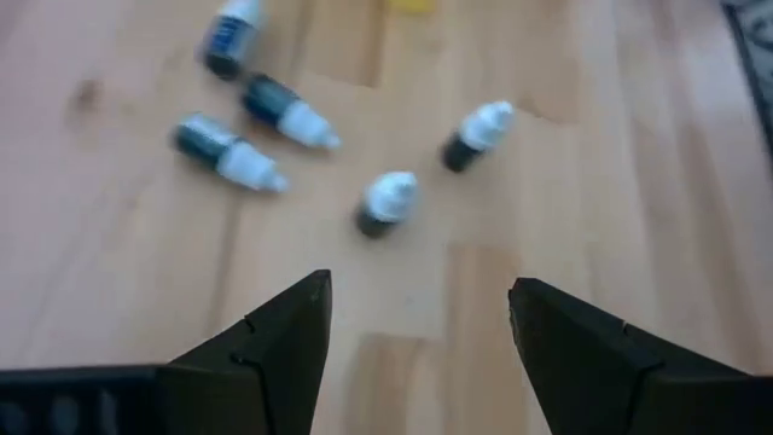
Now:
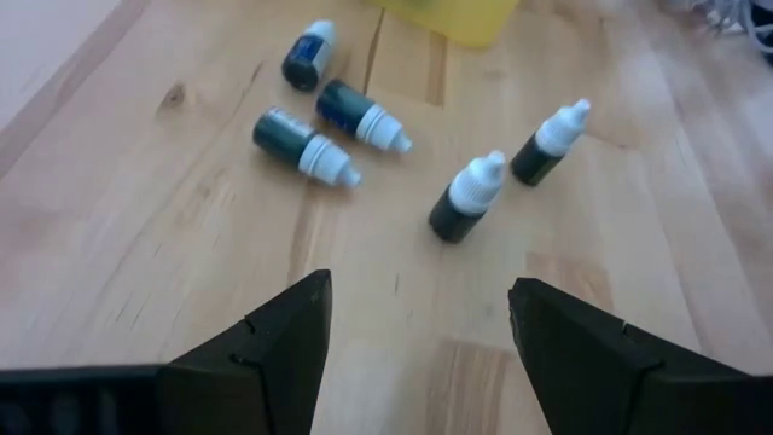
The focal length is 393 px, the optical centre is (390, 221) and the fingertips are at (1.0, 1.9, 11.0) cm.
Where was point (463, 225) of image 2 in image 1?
[383, 228]
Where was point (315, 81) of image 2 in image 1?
[239, 71]
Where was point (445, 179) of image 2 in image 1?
[373, 171]
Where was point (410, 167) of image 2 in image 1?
[338, 161]
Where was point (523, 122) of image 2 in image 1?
[459, 101]
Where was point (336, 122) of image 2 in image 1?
[261, 116]
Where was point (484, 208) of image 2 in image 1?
[399, 218]
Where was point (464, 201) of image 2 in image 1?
[380, 211]
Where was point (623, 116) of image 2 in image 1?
[565, 85]
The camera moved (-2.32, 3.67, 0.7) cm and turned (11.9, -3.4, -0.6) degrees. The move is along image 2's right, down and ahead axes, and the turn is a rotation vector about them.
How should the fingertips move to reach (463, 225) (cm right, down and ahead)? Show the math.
In image 1: (383, 228)
Lens distortion: small
Without the rotation = (383, 228) rotated by (-11.9, 3.4, 0.6) degrees = (406, 311)
Parallax in y = 311 − 225 = 86 px
Pixels from centre = 311 − 221 = 90 px
Depth = (focal length × move down − pixels from centre × move ahead) ÷ parallax = (393 × 3.67 − 90 × 0.7) ÷ 86 = (1442.31 − 63) ÷ 86 = 1379.31 ÷ 86 = 16.0 cm
Right of the camera = (x − centre x) × depth ÷ focal length = (463 − 390) × 16.0 ÷ 393 = 3.0 cm
Down from the camera = (y − centre y) × depth ÷ focal length = (225 − 221) × 16.0 ÷ 393 = 0.2 cm
From the fingertips = (right, down, depth) − fingertips = (3.0, 0.2, 16.0) − (1.0, 1.9, 11.0) = (2.0, -1.7, 5.0) cm
Would the fingertips close on that exact spot? no
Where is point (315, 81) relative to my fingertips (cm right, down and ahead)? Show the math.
In image 1: (239, 71)
Lens distortion: small
Without the rotation = (239, 71) rotated by (-11.9, 3.4, 0.6) degrees = (274, 160)
Parallax in y = 160 − 81 = 79 px
Pixels from centre = 160 − 221 = -61 px
Depth = (focal length × move down − pixels from centre × move ahead) ÷ parallax = (393 × 3.67 − (-61) × 0.7) ÷ 79 = (1442.31 − (-42.7)) ÷ 79 = 1485.01 ÷ 79 = 18.8 cm
Right of the camera = (x − centre x) × depth ÷ focal length = (315 − 390) × 18.8 ÷ 393 = -3.6 cm
Down from the camera = (y − centre y) × depth ÷ focal length = (81 − 221) × 18.8 ÷ 393 = -6.7 cm
From the fingertips = (right, down, depth) − fingertips = (-3.6, -6.7, 18.8) − (1.0, 1.9, 11.0) = (-4.6, -8.6, 7.8) cm
Would the fingertips close on that exact spot? no
